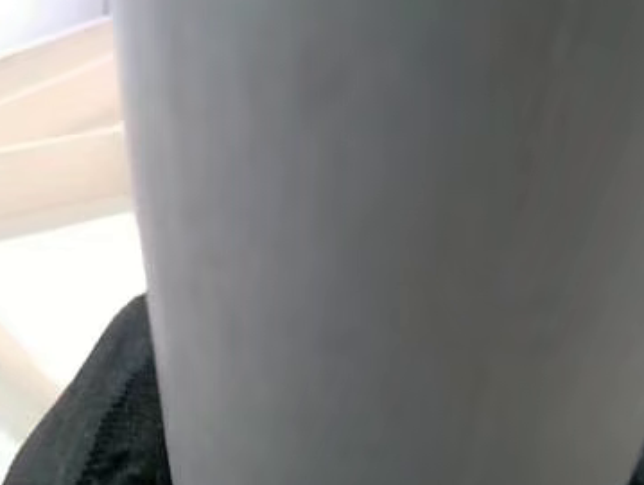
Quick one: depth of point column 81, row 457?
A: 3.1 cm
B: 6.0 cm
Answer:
B
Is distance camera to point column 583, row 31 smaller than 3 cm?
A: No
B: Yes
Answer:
A
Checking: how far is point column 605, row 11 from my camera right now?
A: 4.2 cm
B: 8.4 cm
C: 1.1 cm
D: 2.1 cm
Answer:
A
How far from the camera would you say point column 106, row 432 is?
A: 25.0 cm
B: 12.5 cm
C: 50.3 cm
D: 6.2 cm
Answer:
D
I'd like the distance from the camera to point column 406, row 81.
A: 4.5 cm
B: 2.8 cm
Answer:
A
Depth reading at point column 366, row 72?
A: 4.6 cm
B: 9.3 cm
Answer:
A
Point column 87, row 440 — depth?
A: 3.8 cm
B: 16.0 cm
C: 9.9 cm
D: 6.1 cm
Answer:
D
